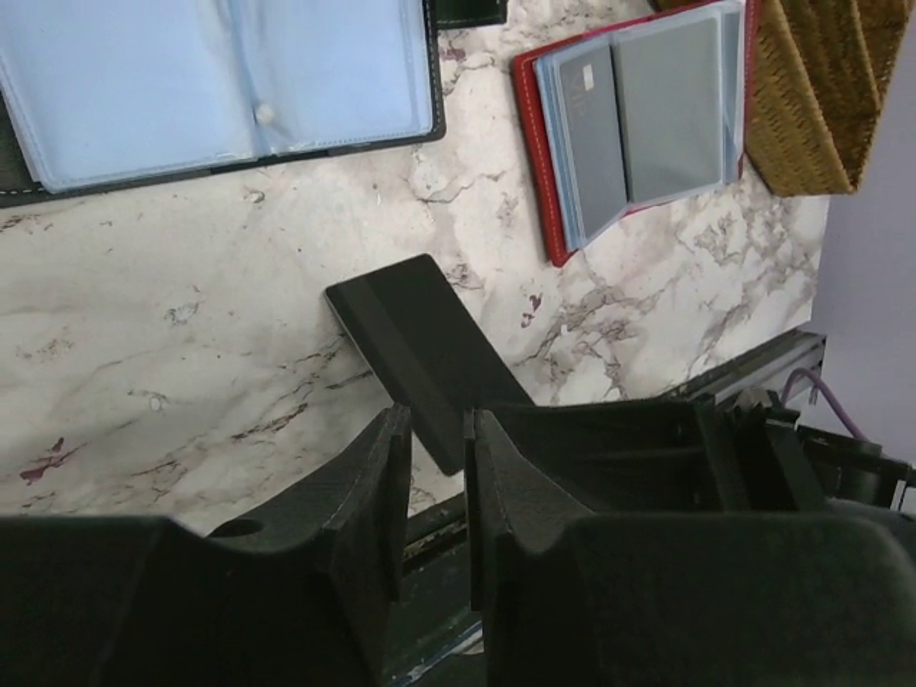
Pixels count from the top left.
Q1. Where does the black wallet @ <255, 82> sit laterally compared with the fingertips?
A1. left by 5.8 centimetres

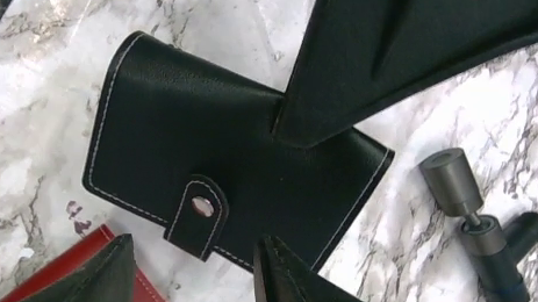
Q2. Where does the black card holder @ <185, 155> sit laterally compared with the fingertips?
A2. left by 0.5 centimetres

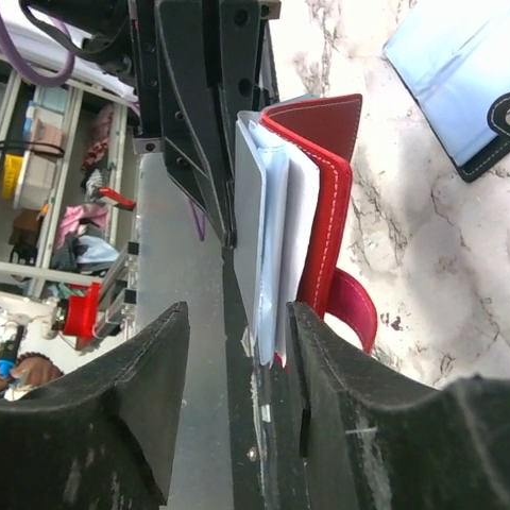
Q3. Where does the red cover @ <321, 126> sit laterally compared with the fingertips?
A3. right by 4.0 centimetres

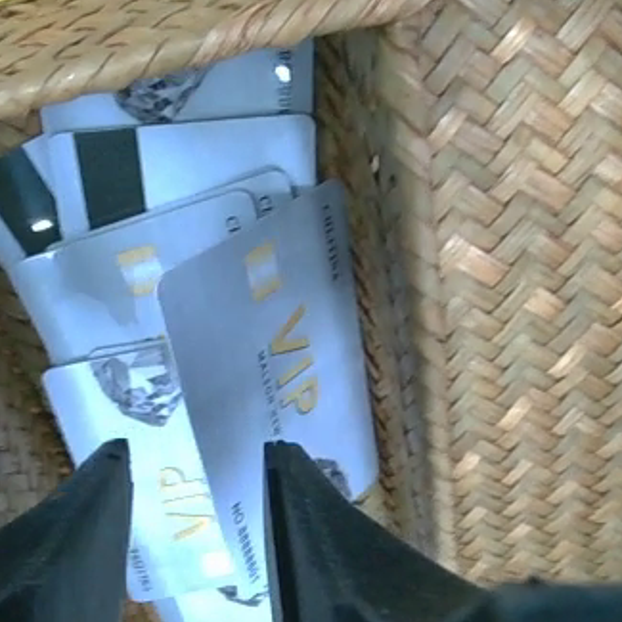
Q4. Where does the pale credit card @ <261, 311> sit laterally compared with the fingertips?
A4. right by 1.2 centimetres

